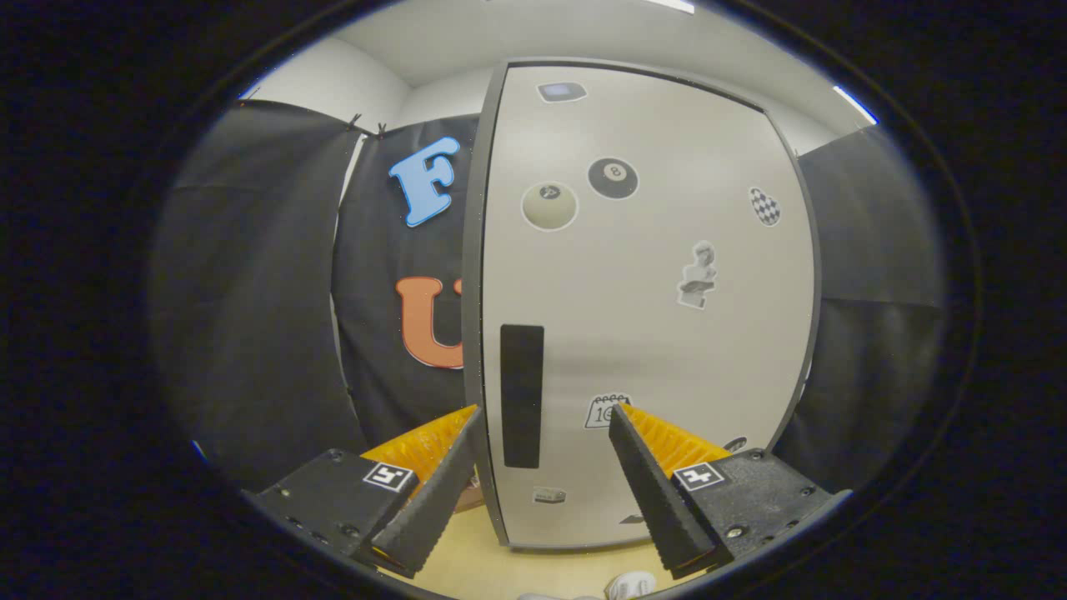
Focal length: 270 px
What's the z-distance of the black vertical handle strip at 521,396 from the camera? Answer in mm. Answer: Close to 214 mm.
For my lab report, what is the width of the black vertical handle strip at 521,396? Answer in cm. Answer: Somewhere near 3.4 cm.
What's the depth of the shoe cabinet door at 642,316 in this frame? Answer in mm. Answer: Maybe 207 mm.
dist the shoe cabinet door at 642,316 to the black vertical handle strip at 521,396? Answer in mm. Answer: 123 mm
